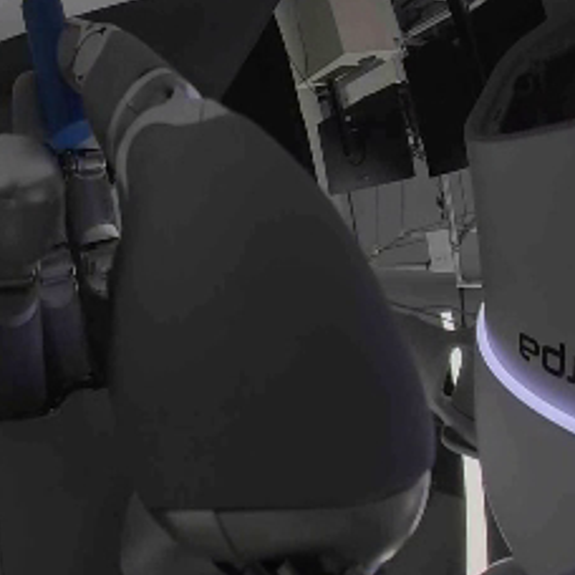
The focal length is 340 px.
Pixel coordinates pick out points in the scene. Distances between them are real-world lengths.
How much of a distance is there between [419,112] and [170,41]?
103.3cm

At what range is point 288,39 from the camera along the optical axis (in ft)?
4.397

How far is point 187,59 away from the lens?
0.358m

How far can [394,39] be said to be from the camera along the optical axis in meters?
1.480

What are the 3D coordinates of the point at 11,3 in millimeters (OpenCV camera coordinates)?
(-169, -144, 131)

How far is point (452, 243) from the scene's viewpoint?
2.655m

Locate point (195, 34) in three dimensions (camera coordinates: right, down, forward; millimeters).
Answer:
(-86, -214, 306)

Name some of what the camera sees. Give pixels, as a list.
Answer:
- small blue peg (51, 66)

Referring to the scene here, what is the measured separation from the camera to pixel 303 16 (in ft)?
4.349

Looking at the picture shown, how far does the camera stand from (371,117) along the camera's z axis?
1.586 m

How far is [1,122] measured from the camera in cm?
29.0

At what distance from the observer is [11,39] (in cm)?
16.5
